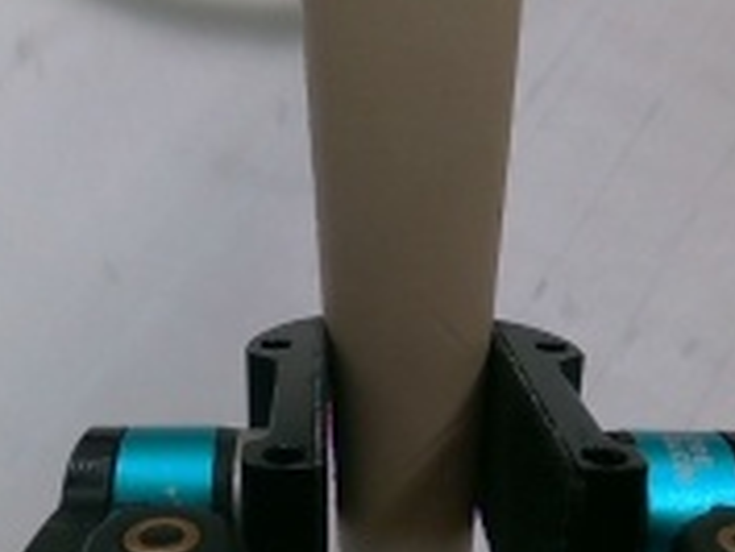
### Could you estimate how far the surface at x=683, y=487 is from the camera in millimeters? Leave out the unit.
75

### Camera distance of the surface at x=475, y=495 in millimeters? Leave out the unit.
95

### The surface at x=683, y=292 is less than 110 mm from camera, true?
No

